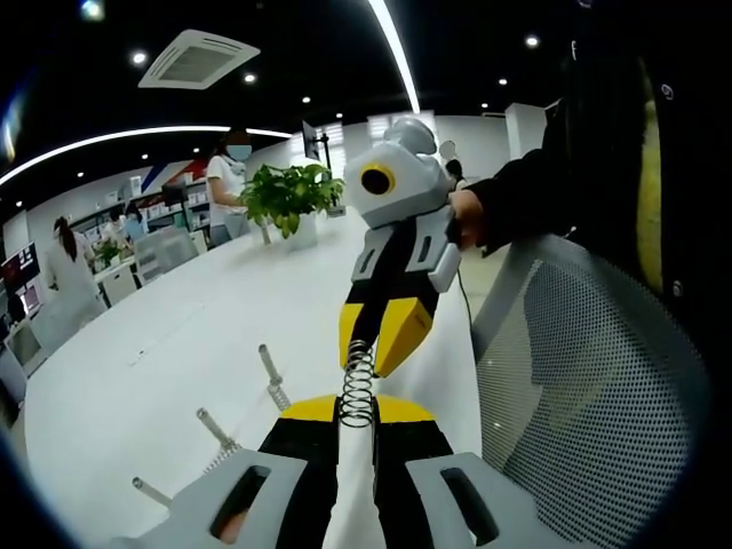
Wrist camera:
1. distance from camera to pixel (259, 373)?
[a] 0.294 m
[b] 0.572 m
a
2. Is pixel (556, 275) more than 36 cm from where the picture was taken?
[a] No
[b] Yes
a
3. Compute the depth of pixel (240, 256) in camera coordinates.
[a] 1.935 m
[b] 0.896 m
b
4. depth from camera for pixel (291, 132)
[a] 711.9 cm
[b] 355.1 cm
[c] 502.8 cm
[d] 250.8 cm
c
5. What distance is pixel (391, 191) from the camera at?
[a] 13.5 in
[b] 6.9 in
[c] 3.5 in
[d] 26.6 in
b
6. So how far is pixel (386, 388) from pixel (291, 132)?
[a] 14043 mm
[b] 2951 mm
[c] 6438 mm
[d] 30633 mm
c
